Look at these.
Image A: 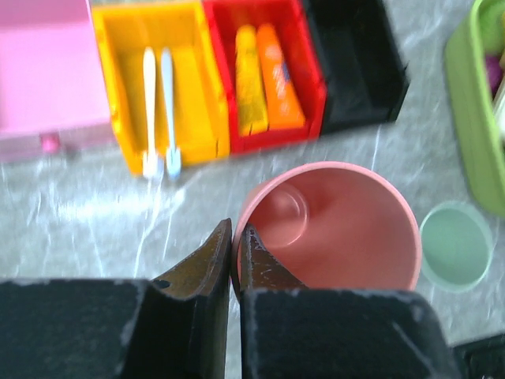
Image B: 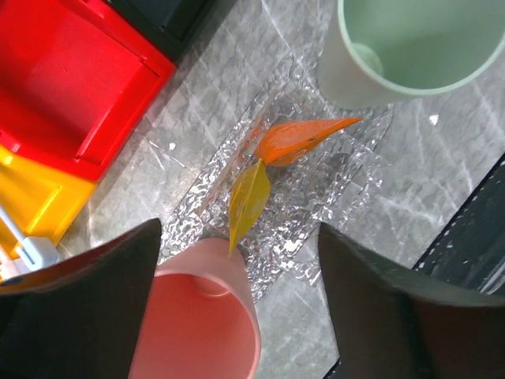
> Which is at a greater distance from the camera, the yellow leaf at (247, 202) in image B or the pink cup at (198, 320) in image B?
pink cup
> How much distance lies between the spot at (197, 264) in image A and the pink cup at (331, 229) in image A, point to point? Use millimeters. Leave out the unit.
130
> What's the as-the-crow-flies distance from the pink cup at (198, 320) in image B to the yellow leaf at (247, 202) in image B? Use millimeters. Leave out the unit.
151
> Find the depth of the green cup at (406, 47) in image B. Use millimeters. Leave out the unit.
233
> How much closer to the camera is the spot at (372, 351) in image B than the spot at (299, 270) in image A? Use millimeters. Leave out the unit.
117
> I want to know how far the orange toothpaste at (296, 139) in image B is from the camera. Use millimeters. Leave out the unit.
144
